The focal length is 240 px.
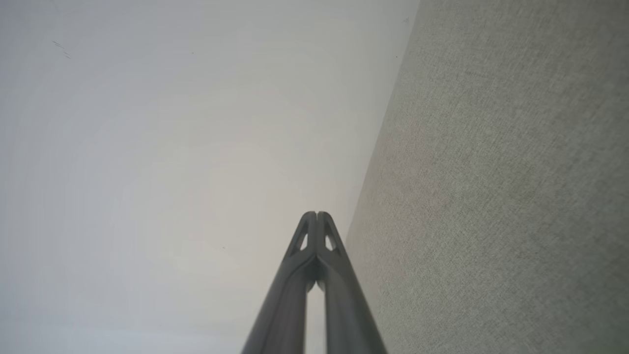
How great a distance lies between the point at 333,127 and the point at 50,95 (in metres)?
0.570

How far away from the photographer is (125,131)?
49.3cm

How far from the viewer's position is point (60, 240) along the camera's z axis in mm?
583

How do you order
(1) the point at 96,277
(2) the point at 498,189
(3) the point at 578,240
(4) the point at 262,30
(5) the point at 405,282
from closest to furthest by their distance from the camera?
(3) the point at 578,240, (2) the point at 498,189, (5) the point at 405,282, (4) the point at 262,30, (1) the point at 96,277

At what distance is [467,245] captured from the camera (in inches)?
6.94

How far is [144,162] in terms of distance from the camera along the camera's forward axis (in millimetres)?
525

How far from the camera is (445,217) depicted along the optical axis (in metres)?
0.201

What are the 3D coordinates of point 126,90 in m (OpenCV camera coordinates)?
(-0.366, -0.171, 0.462)

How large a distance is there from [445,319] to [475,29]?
236mm

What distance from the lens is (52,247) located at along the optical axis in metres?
0.589

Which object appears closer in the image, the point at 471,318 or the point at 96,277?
the point at 471,318

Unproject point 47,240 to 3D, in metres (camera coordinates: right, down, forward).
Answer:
(-0.672, 0.159, 0.579)

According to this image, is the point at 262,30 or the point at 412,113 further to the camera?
the point at 262,30

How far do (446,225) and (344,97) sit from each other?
0.378 metres

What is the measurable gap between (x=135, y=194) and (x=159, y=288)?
30.1cm

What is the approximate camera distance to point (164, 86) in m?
0.467

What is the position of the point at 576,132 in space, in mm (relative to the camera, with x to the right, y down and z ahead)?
(130, -22, 113)

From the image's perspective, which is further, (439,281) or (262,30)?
(262,30)

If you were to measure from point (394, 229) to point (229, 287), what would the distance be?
59.6 centimetres

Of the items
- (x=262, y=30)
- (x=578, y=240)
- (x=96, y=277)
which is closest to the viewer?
(x=578, y=240)

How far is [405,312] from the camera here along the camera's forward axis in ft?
0.827

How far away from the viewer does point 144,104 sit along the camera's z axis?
47.6 cm

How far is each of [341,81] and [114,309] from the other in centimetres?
89.8
